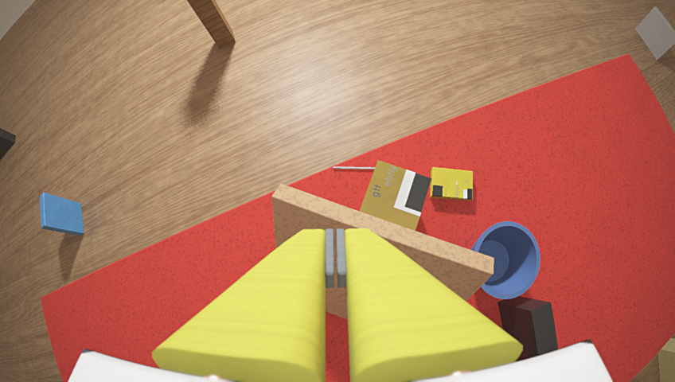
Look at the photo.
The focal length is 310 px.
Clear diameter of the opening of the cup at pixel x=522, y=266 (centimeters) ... 7.2 centimeters
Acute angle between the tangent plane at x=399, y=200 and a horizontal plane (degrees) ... 0°
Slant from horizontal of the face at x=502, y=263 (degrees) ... 0°
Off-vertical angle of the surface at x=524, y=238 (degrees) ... 12°
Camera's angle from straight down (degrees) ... 14°
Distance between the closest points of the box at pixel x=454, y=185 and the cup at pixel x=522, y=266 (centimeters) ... 4.5 centimeters
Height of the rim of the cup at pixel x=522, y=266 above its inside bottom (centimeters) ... 4.9 centimeters
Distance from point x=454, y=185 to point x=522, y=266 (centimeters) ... 12.5 centimeters
